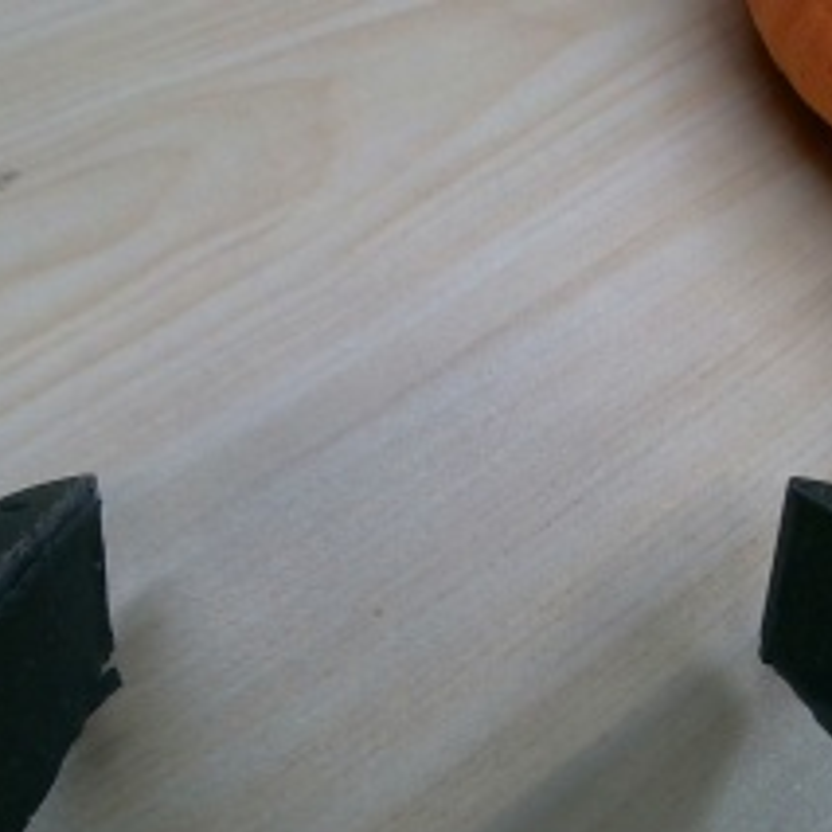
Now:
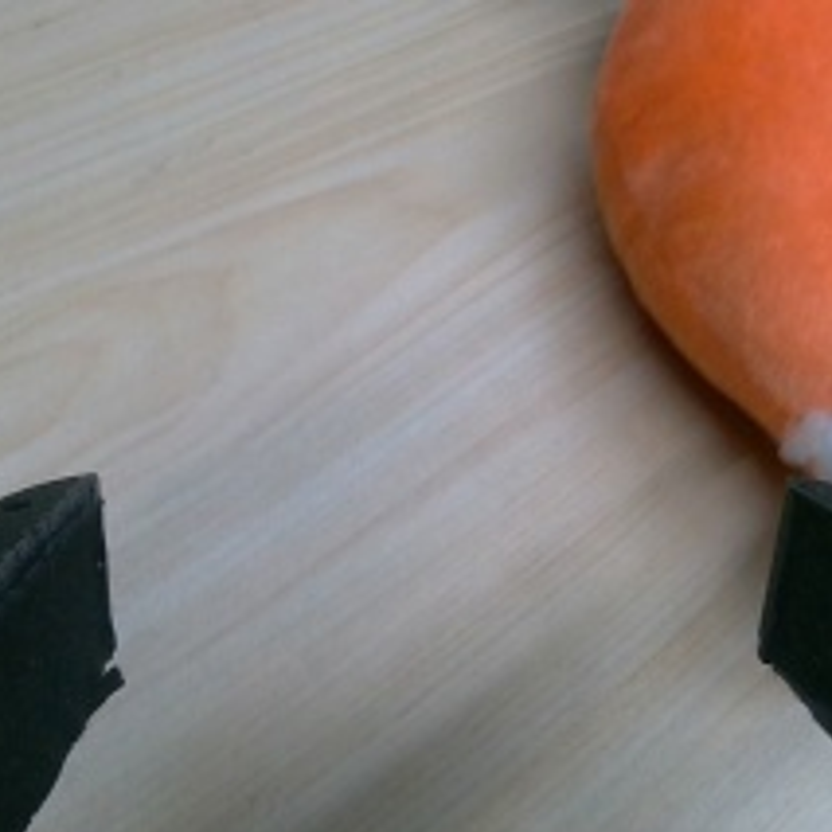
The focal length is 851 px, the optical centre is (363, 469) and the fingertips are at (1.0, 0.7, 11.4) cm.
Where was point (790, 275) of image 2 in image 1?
out of view
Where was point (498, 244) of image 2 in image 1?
[626, 53]
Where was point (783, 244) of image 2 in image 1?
out of view
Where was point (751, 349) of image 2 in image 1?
out of view
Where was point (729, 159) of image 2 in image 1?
out of view
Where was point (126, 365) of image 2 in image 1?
[219, 169]
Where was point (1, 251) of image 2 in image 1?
[81, 61]
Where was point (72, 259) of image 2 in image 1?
[157, 68]
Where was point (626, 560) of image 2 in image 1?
[798, 370]
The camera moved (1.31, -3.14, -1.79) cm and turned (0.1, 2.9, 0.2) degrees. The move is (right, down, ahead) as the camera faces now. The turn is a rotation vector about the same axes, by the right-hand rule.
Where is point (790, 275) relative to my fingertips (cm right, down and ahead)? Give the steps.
In image 1: out of view, so can't triangulate
Depth by eye ≈ 13.6 cm
Right of the camera = (x - centre x) × depth / focal length = (790 - 363) × 13.6 / 851 = 6.8 cm
Down from the camera = (y - centre y) × depth / focal length = (275 - 469) × 13.6 / 851 = -3.1 cm
From the fingertips = (right, down, depth) - fingertips = (6.8, -3.1, 13.6) - (1.0, 0.7, 11.4) = (5.8, -3.8, 2.2) cm
Would the fingertips close on that exact spot? no
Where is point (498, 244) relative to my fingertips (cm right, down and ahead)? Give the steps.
In image 1: (626, 53)
Lens distortion: small
Corrected for the turn = (626, 53) rotated by (-0.1, -2.9, -0.2) degrees = (578, 60)
Disparity in y = 60 - 244 = -184 px
Pixels from centre = 60 - 469 = -409 px
Depth = (focal length × move down - pixels from centre × move ahead) / disparity = (851 × (-3.14) - (-409) × (-1.79)) / (-184) = (-2672.14 - 732.11) / (-184) = -3404.25 / (-184) = 18.5 cm
Right of the camera = (x - centre x) × depth / focal length = (498 - 363) × 18.5 / 851 = 2.9 cm
Down from the camera = (y - centre y) × depth / focal length = (244 - 469) × 18.5 / 851 = -4.9 cm
From the fingertips = (right, down, depth) - fingertips = (2.9, -4.9, 18.5) - (1.0, 0.7, 11.4) = (1.9, -5.6, 7.1) cm
Would the fingertips close on that exact spot? no
